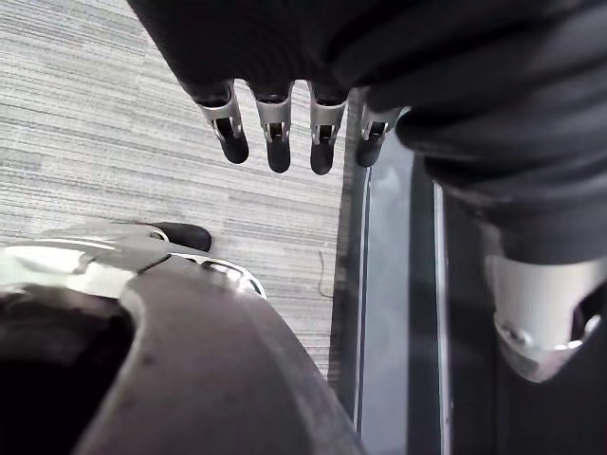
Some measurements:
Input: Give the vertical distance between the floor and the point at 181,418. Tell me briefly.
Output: Its height is 53.4 centimetres.
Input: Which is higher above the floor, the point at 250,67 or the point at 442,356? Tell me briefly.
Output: It's the point at 250,67.
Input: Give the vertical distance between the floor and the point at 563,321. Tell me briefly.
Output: It's 56.2 centimetres up.
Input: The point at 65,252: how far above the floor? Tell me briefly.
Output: Its height is 45.5 centimetres.
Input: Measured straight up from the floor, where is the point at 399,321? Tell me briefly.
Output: Its height is 14.0 centimetres.
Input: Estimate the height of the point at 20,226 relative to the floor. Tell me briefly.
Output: Its height is 0.0 centimetres.
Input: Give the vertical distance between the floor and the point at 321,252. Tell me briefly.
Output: Its height is 0.0 centimetres.
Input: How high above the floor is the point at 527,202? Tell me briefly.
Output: It's 57.2 centimetres up.
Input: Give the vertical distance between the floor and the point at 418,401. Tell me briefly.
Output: It's 14.7 centimetres up.
